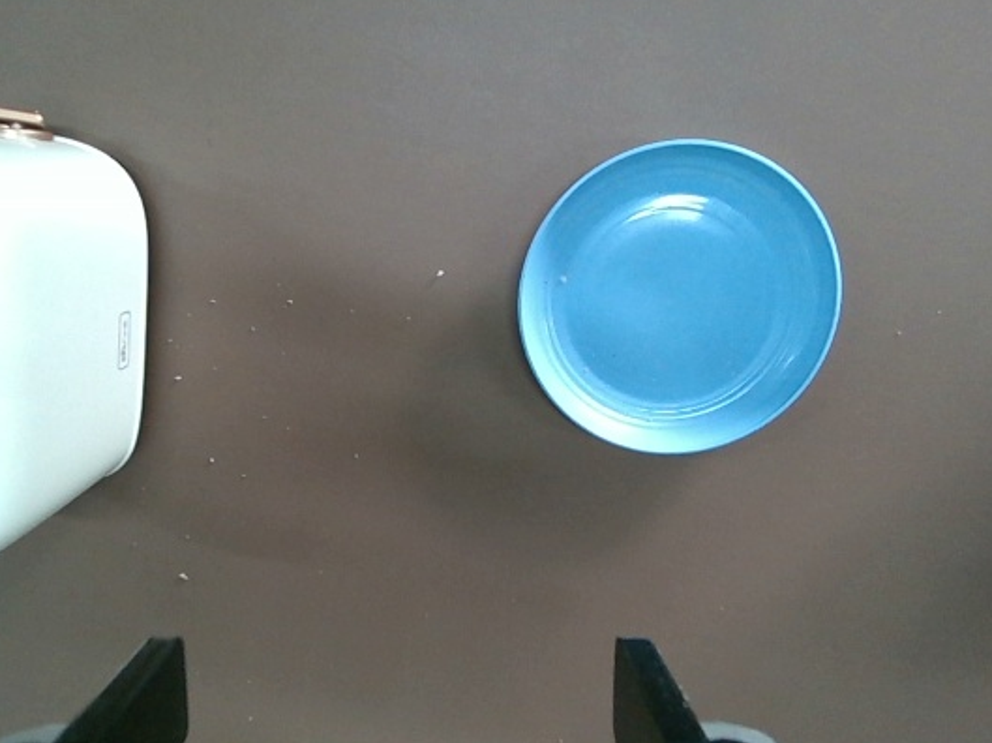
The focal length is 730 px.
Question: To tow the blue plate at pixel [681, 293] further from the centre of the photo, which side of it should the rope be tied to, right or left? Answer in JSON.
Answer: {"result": "right"}

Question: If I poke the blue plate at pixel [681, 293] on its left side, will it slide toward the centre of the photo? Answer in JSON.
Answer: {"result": "no"}

